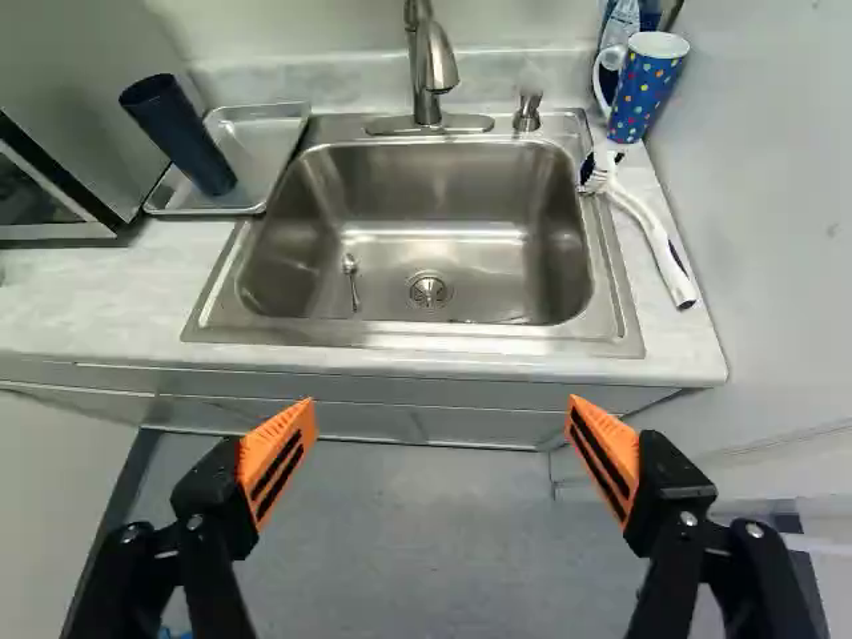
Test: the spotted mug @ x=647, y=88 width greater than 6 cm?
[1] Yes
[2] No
[1]
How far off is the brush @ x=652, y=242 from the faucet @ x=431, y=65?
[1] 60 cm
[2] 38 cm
[2]
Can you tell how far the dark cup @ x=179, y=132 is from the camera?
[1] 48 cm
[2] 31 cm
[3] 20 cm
[1]
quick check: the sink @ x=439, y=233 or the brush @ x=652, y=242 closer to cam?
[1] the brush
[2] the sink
[1]
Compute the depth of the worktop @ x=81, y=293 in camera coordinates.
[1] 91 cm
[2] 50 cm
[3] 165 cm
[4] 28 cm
[2]
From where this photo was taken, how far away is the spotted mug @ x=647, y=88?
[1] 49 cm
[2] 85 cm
[1]
